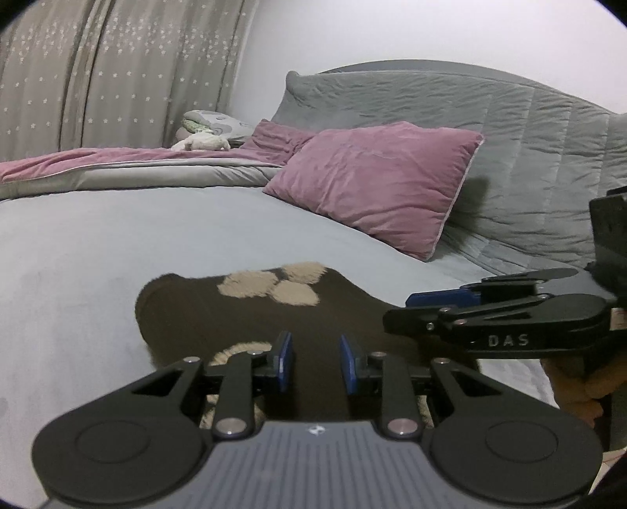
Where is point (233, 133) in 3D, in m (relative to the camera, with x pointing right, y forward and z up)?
(-0.538, 1.684, 0.894)

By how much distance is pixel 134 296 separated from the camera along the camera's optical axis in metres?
0.313

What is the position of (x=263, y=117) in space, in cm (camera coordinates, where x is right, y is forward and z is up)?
(-38.4, 186.5, 110.9)

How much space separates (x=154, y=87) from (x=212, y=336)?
240.3cm

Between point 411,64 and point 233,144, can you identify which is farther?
point 233,144

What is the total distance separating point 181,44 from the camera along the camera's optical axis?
5.297 feet

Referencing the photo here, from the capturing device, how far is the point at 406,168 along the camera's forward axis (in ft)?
2.254

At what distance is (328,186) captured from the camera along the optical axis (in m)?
0.814

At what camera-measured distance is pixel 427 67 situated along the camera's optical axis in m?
0.890

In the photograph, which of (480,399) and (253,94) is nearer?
(480,399)

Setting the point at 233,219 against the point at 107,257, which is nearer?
the point at 107,257

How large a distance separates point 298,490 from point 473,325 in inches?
4.44

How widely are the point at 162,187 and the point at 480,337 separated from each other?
3.227 ft

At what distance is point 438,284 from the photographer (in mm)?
546

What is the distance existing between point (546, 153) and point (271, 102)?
5.775ft

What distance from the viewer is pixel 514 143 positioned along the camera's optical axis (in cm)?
68.3

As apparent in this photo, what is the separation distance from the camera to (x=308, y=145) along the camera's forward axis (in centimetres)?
99.0

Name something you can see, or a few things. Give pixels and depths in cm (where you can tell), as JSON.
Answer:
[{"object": "pale blue bed sheet", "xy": [118, 243], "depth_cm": 43.2}, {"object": "dark brown knit sweater", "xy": [243, 325]}]
